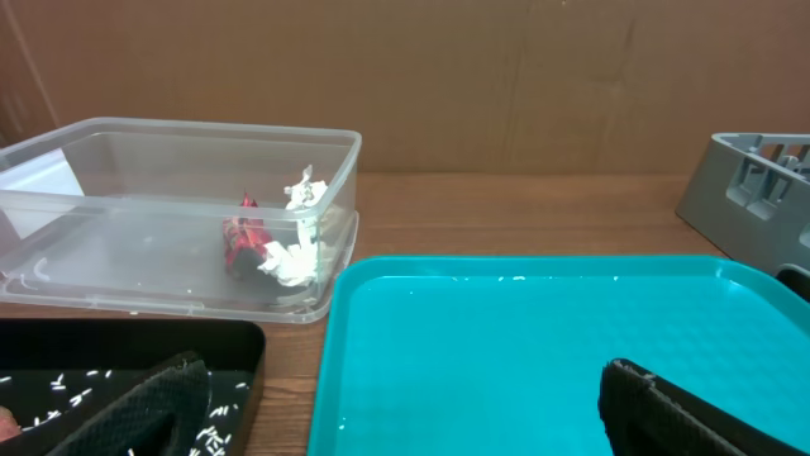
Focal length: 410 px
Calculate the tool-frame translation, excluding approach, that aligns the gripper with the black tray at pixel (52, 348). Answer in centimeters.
Left: 24.5 cm, down: 12.7 cm

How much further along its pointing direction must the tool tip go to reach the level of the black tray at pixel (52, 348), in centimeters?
14.6 cm

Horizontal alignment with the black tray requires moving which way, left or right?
Left

